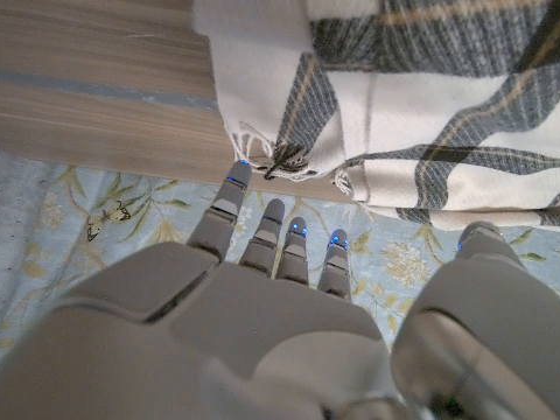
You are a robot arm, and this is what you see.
Q: The spot at pixel (529, 48) — depth in mm? Answer in JSON.
A: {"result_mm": 93}
Q: The spot at pixel (443, 181) — depth in mm? Answer in JSON.
A: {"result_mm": 277}
Q: The spot at pixel (310, 16) — depth in mm? Answer in JSON.
A: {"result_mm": 109}
Q: The spot at pixel (519, 183) — depth in mm? Answer in JSON.
A: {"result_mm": 248}
Q: The spot at pixel (427, 204) — depth in mm? Answer in JSON.
A: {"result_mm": 283}
